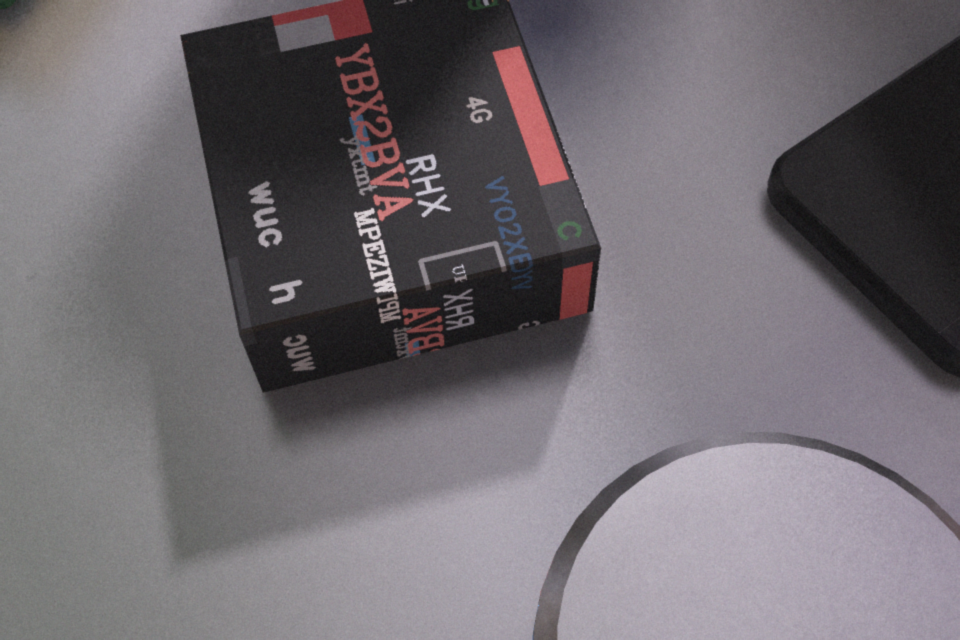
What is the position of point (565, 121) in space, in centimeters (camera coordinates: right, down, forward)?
(2.1, -5.0, 30.6)

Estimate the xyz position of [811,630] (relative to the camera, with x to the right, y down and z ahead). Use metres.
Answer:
(0.057, 0.053, 0.209)

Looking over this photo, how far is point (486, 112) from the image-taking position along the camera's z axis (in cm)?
27.2

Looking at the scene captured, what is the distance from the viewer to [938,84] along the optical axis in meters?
0.30

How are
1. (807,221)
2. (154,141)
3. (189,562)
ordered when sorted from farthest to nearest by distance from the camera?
(154,141), (807,221), (189,562)

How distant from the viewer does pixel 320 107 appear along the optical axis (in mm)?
273

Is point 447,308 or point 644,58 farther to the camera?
point 644,58

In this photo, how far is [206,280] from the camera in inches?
11.25

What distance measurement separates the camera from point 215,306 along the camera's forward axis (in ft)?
0.93

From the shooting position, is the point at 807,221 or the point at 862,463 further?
the point at 807,221

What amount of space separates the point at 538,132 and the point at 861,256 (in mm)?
78

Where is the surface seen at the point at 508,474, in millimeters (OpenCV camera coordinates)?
(6, 33, 261)

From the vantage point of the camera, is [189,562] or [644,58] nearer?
[189,562]

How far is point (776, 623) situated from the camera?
0.689 feet

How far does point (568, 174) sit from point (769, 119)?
2.76 inches

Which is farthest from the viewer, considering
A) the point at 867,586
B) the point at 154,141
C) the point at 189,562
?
the point at 154,141

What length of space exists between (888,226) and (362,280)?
0.398 feet

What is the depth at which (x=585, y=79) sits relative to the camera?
31.2 centimetres

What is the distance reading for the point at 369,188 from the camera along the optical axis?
0.26 metres

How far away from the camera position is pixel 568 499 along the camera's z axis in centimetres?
25.8

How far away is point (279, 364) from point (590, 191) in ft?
0.29

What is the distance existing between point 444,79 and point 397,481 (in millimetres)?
90
